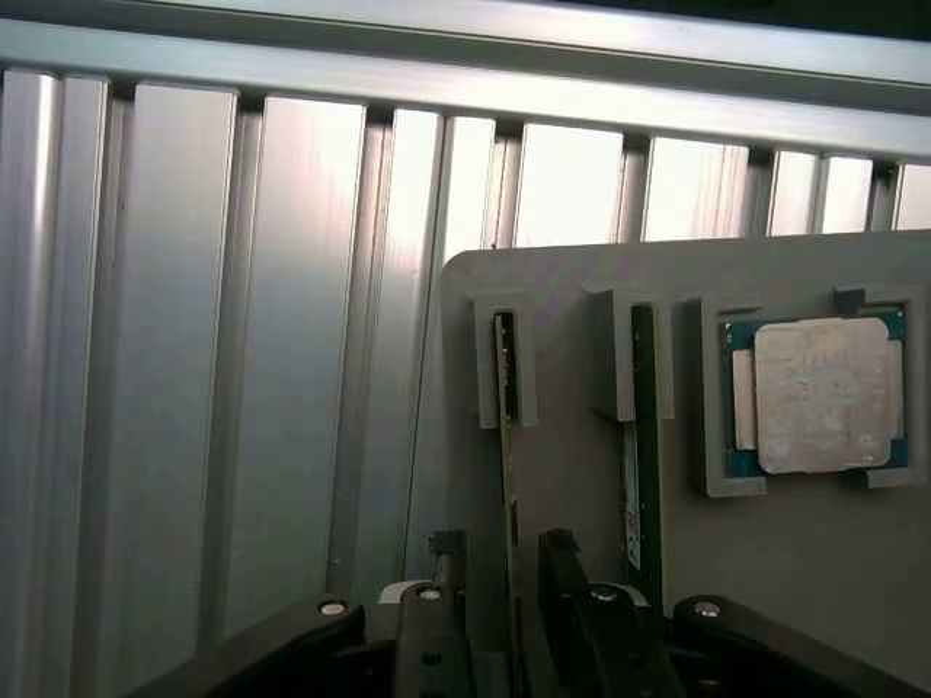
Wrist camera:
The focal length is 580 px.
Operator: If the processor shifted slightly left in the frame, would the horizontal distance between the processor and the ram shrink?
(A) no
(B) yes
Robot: (B)
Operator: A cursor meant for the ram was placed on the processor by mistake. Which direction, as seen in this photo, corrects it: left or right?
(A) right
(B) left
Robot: (B)
